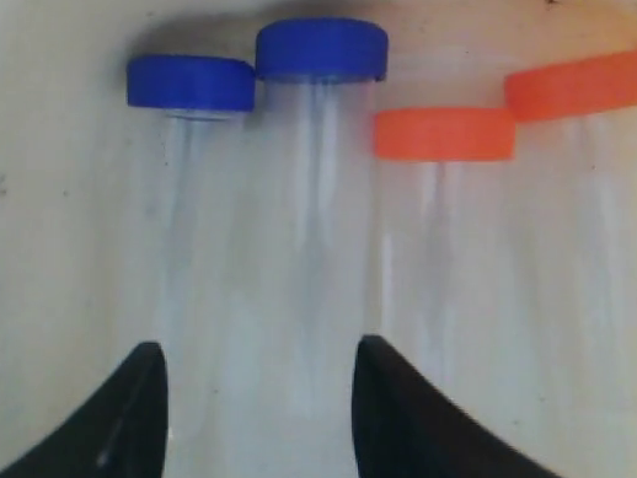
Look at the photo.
**Question:** Sweeping a vertical line from the image's left edge toward its right, would it reach the orange-capped tube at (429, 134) before the blue cap at (189, 82)?
**Answer:** no

**Question:** Which way would a fan aimed from the orange-capped tube at the blue cap at (189, 82) push the air, right or left as seen by the camera?
**Answer:** left

